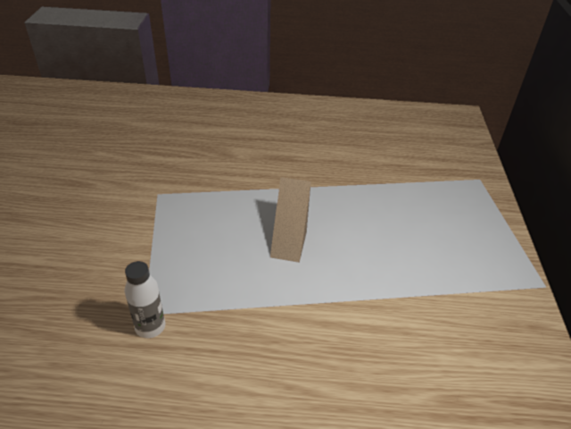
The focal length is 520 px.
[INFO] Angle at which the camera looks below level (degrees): 42
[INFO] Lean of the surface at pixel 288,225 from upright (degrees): 33
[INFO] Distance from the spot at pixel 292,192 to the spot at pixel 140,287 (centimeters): 28.9
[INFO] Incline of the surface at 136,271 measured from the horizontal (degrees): 0
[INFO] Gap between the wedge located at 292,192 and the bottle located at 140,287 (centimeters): 19.9
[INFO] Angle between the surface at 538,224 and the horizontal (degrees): 90
